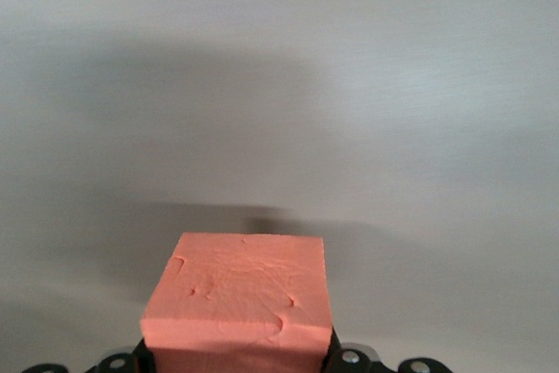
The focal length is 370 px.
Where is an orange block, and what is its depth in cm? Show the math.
Location: (235, 322)
Opposite edges: (141, 324), (331, 324)
Size in pixels = 331 - 141 = 190 px
Physical size ~ 6.1 cm
Depth = focal length * physical size / size in pixels = 370 * 6.1 / 190 = 11.9 cm
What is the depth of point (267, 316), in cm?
12.2
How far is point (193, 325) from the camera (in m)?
0.120
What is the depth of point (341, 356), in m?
0.114
